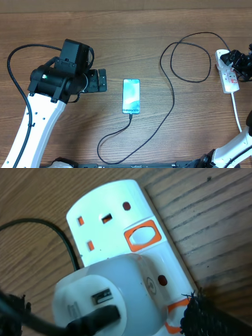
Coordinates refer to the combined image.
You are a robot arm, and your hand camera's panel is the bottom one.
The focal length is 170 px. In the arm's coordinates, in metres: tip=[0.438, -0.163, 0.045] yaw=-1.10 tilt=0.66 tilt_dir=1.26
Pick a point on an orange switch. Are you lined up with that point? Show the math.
Orange switch: at (176, 311)
Going straight down, the gripper lands at: (106, 305)
Error right in the image ≈ 0.032 m
Error up in the image ≈ -0.007 m
Image right, in the arm's axes = (cos(yaw), sin(yaw)) = (cos(-1.10), sin(-1.10)) = (0.454, -0.891)
Image up, in the arm's axes = (-sin(yaw), cos(yaw)) = (0.891, 0.454)
Move = error right · image right + error up · image up = 0.032 · (0.454, -0.891) + (-0.007) · (0.891, 0.454) = (0.008, -0.032) m
Target = tip + move = (0.438, -0.163) + (0.008, -0.032) = (0.446, -0.195) m
Distance to move = √(0.008² + (-0.032)²) = 0.033 m
Lined up (within 0.02 m)? 0.033 ≥ 0.02, so no
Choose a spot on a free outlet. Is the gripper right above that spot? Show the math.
Free outlet: at (98, 226)
Going straight down, the gripper lands at: (106, 305)
Error right in the image ≈ -0.022 m
Error up in the image ≈ 0.046 m
Image right, in the arm's axes = (cos(yaw), sin(yaw)) = (cos(-1.10), sin(-1.10)) = (0.454, -0.891)
Image up, in the arm's axes = (-sin(yaw), cos(yaw)) = (0.891, 0.454)
Move = error right · image right + error up · image up = -0.022 · (0.454, -0.891) + 0.046 · (0.891, 0.454) = (0.031, 0.040) m
Target = tip + move = (0.438, -0.163) + (0.031, 0.040) = (0.469, -0.123) m
Distance to move = √(0.031² + 0.040²) = 0.051 m
Lined up (within 0.02 m)? 0.051 ≥ 0.02, so no
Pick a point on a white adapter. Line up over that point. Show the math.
White adapter: at (98, 287)
Going straight down, the gripper lands at: (106, 305)
Error right in the image ≈ -0.001 m
Error up in the image ≈ 0.011 m
Image right, in the arm's axes = (cos(yaw), sin(yaw)) = (cos(-1.10), sin(-1.10)) = (0.454, -0.891)
Image up, in the arm's axes = (-sin(yaw), cos(yaw)) = (0.891, 0.454)
Move = error right · image right + error up · image up = -0.001 · (0.454, -0.891) + 0.011 · (0.891, 0.454) = (0.009, 0.006) m
Target = tip + move = (0.438, -0.163) + (0.009, 0.006) = (0.447, -0.157) m
Distance to move = √(0.009² + 0.006²) = 0.011 m
Lined up already (within 0.02 m)? 0.011 < 0.02, so yes
